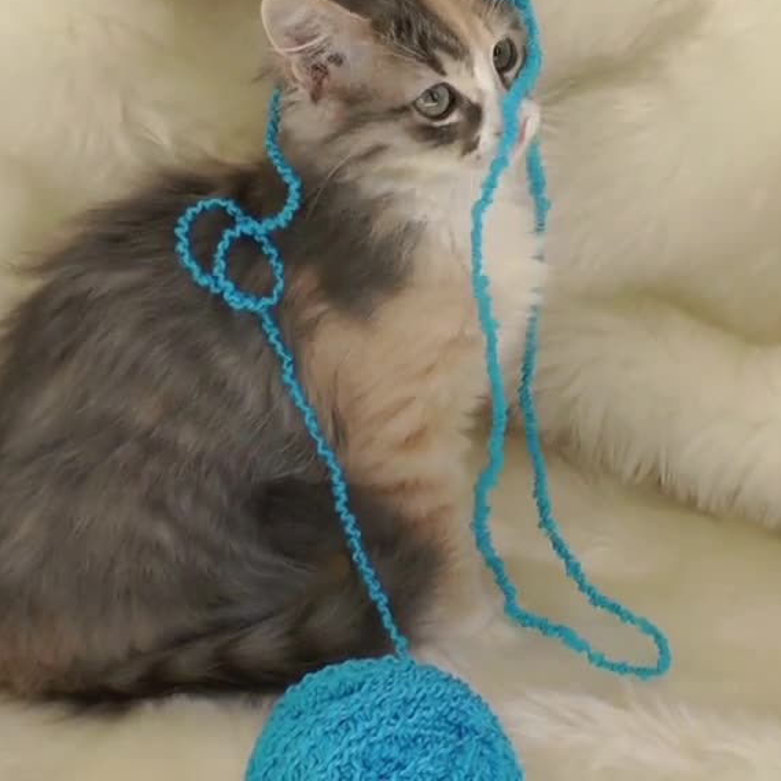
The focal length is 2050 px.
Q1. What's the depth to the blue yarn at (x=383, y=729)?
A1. The camera is 516mm from the blue yarn at (x=383, y=729).

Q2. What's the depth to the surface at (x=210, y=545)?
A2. The camera is 616mm from the surface at (x=210, y=545).

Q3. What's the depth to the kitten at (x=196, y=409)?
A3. The camera is 621mm from the kitten at (x=196, y=409).

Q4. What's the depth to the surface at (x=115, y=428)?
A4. The camera is 613mm from the surface at (x=115, y=428).

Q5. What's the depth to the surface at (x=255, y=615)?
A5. The camera is 615mm from the surface at (x=255, y=615).

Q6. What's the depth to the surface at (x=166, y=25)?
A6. The camera is 729mm from the surface at (x=166, y=25).

